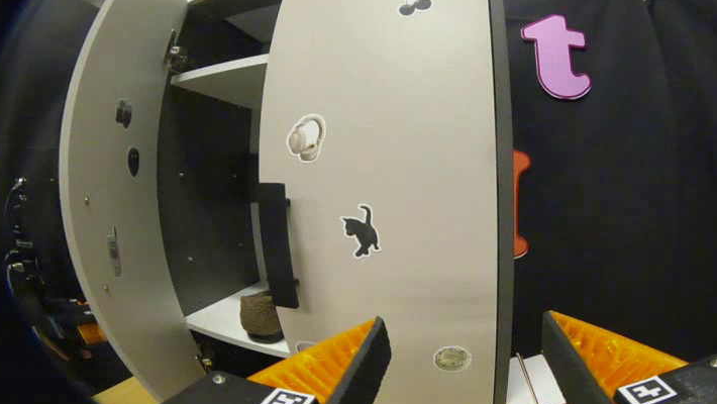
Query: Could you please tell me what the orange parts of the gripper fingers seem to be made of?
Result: They seem to be made of a flexible, slightly translucent plastic or rubber.
Query: Who's closer to the camera, pixel (449, 13) or the spot near (260, 314)?
Result: pixel (449, 13)
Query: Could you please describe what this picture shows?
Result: A gripper with orange and black fingers is in front of a pale cabinet with an open door and stickers on it, beside a dark surface with colourful letter shapes.
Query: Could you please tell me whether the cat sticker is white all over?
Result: No, the cat is black.
